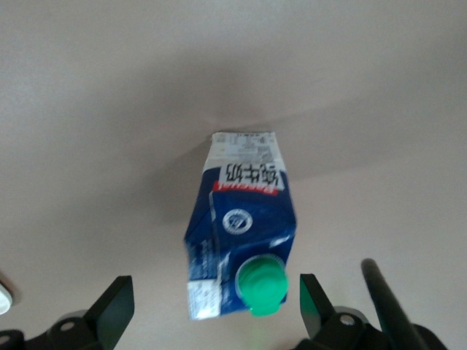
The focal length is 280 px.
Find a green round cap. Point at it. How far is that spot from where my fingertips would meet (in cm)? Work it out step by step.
Where the fingertips would meet: pixel (216, 278), depth ≈ 16.4 cm
Green round cap: pixel (263, 284), depth ≈ 17.1 cm
Ahead = object depth − fingertip depth = 17.1 − 16.4 = 0.7 cm
Right of the fingertips ≈ 2.8 cm
Down from the fingertips ≈ 0.6 cm
Straight-line distance = √(ahead² + right² + down²) = √(0.7² + 2.8² + 0.6²) = 2.9 cm
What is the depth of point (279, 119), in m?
0.336
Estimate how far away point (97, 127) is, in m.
0.336
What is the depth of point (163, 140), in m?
0.346
